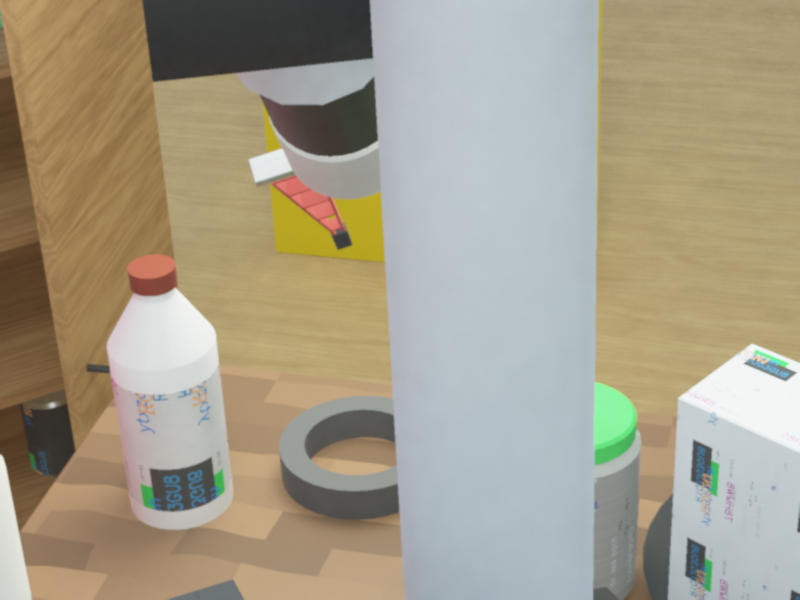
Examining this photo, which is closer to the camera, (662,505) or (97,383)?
(662,505)

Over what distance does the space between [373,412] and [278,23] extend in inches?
22.89

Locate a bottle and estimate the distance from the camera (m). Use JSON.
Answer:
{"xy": [169, 403], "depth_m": 1.092}

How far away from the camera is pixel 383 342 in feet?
9.09

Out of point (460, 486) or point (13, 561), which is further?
point (13, 561)

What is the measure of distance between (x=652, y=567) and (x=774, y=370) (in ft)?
1.02

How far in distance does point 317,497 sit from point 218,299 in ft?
5.85

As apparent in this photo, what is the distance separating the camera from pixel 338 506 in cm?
114.2

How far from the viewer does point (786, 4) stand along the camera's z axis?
3920mm

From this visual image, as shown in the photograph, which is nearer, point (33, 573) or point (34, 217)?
point (33, 573)

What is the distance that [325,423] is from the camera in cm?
120.7

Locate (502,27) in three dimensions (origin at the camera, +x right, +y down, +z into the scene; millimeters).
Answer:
(34, -91, 580)

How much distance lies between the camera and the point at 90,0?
1671mm

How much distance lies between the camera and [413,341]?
654 mm

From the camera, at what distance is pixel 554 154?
610 millimetres

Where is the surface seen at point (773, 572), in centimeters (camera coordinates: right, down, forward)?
(16.7, 12.2, 77.3)

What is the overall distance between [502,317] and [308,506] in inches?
21.53

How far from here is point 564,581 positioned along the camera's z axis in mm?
705
